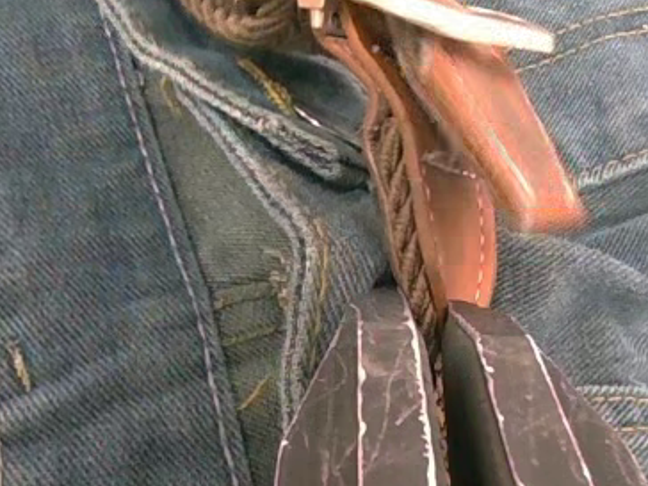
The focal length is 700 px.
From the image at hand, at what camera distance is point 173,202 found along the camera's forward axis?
155 mm

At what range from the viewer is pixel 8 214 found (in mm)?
155

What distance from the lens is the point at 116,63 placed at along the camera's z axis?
0.17 metres

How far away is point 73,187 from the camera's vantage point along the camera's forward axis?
157 millimetres

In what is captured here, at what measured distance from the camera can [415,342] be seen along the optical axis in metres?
0.08

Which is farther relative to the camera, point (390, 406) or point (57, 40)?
point (57, 40)

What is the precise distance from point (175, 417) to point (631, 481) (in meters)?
0.09

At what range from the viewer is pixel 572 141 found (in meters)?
0.17

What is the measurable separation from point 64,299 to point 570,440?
0.365 ft

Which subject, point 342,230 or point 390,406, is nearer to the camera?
point 390,406

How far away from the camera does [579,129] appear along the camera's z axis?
0.564 ft

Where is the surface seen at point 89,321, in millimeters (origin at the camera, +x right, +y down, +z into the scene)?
(-47, 16, 145)

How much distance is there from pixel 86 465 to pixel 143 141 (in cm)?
7.0

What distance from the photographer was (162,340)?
0.14 meters

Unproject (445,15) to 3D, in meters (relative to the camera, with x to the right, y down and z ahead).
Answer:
(0.017, -0.031, 0.094)

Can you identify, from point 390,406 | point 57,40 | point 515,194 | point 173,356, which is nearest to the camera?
point 390,406

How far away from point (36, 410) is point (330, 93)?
3.27 inches
